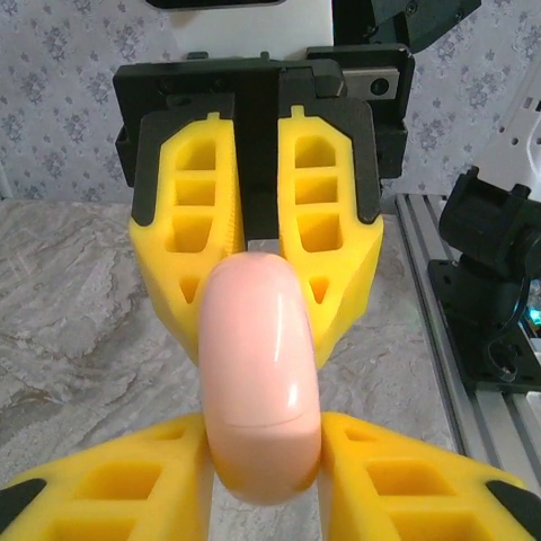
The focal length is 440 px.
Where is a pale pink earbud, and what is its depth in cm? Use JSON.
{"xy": [258, 372], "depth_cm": 6.8}
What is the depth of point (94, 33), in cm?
65.5
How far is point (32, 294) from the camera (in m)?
0.511
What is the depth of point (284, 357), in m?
0.070
